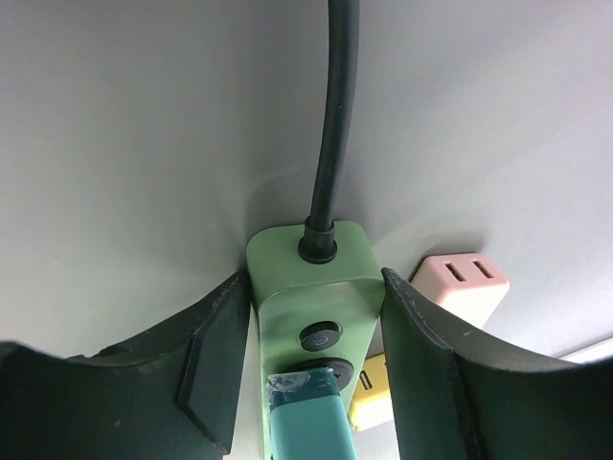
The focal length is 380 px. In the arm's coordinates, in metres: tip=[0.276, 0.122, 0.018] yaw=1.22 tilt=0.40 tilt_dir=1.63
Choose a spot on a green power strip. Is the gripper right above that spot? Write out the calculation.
Green power strip: pixel (299, 292)
Spot straight below the gripper: (313, 278)
Offset right in the picture ≈ -0.013 m
Offset up in the picture ≈ 0.021 m (as if seen from straight overhead; perspective puts the point's pixel below the landing spot)
Picture right, in the arm's axes = (cos(yaw), sin(yaw)) = (cos(1.22), sin(1.22)) = (0.344, 0.939)
Picture up, in the arm's axes = (-sin(yaw), cos(yaw)) = (-0.939, 0.344)
Move = offset right * picture right + offset up * picture up = -0.013 * (0.344, 0.939) + 0.021 * (-0.939, 0.344) = (-0.024, -0.005) m
Target = tip + move = (0.276, 0.122) + (-0.024, -0.005) = (0.252, 0.117) m
Length of the move = sqrt((-0.024)^2 + (-0.005)^2) = 0.025 m
Lined up (within 0.02 m)? 0.025 >= 0.02, so no
